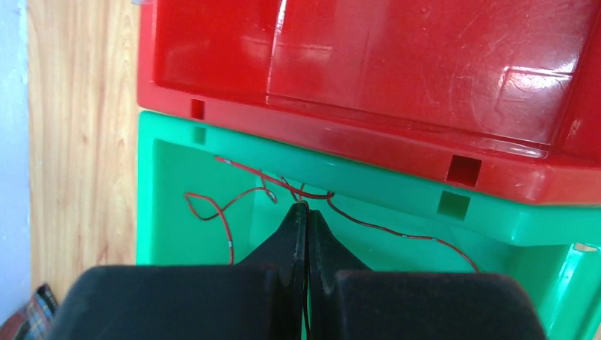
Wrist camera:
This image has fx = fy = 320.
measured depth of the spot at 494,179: 7.5 centimetres.
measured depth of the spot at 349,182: 9.4 centimetres.
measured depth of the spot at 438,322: 3.1 centimetres.
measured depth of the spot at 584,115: 10.8 centimetres.
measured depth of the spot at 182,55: 13.4 centimetres.
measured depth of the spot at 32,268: 38.7 centimetres.
